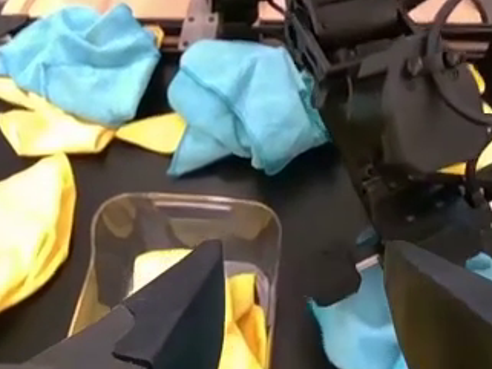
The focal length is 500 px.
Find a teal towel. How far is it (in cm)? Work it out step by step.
Position in the image: (238, 88)
Endpoints: (248, 42), (248, 156)
Span in pixels = 156 - 42 = 114 px
True span ≈ 13.6 cm
Distance = focal length · true span / span in pixels = 500 · 13.6 / 114 = 59.6 cm
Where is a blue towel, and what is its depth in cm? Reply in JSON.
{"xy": [82, 57], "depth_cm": 62.3}
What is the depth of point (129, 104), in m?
0.607
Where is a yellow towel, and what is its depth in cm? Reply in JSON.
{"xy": [14, 212], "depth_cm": 54.9}
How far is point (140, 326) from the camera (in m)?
0.068
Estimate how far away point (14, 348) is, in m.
0.489
